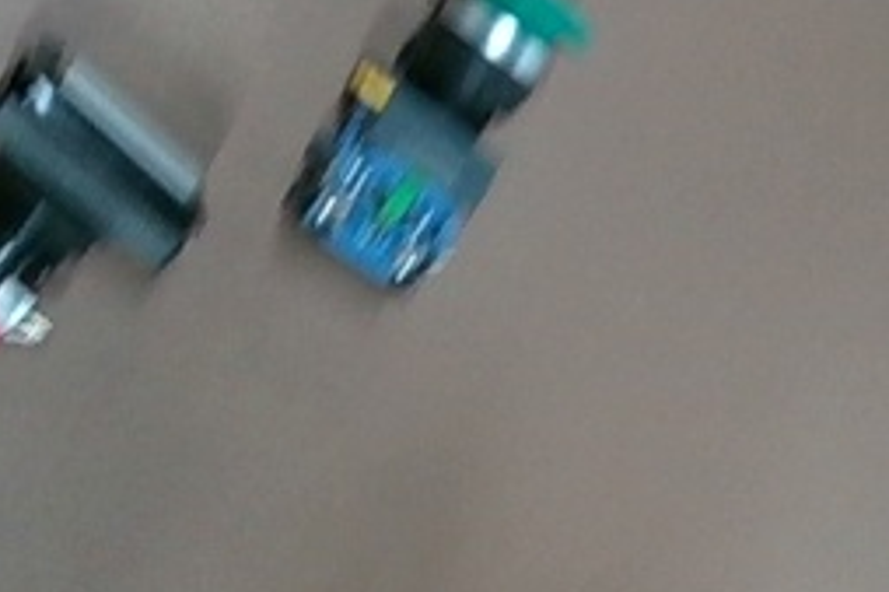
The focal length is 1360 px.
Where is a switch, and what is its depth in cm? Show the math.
Location: (400, 183)
Edges: (357, 64), (478, 142)
Size in the image = √((478 − 357)² + (142 − 64)²) = 144 px
Physical size ≈ 3.3 cm
Depth = focal length × physical size / size in the image = 1360 × 3.3 / 144 = 31.2 cm
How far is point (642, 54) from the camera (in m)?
0.357
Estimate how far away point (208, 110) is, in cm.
32.2
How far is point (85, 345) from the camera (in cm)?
32.5
